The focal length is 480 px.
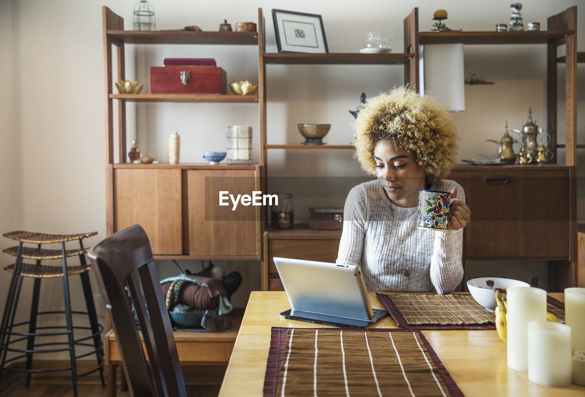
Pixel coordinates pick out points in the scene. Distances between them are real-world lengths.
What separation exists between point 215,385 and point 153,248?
2.89ft

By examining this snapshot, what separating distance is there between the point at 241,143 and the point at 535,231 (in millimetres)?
1634

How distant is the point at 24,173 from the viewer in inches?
113

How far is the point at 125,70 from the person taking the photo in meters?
2.87

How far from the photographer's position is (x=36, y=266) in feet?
8.41

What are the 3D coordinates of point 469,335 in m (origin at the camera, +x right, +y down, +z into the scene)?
(0.45, 0.34, 1.22)

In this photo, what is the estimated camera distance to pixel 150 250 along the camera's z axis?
1.21m

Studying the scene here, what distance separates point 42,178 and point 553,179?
2.87 metres

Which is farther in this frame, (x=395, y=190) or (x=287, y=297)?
(x=395, y=190)

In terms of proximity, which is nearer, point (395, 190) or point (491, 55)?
point (395, 190)

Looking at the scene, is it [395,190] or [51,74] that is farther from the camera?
[51,74]

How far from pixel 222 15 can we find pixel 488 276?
7.21ft

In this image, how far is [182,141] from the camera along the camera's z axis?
9.45 feet

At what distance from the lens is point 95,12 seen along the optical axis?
2.84 m

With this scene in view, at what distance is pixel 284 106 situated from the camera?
2871 mm

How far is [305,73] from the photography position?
2861mm

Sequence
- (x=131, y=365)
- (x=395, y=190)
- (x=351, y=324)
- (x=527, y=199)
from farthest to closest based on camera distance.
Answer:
(x=527, y=199)
(x=395, y=190)
(x=351, y=324)
(x=131, y=365)

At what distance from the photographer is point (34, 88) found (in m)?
2.84

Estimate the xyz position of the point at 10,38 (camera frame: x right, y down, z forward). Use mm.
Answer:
(-1645, -931, 2814)

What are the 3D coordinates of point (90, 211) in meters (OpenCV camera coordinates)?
(-1.21, 0.08, 2.88)

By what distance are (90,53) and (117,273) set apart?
7.53 feet

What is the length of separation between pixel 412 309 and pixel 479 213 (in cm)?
130

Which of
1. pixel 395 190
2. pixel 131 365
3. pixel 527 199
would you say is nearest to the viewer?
pixel 131 365
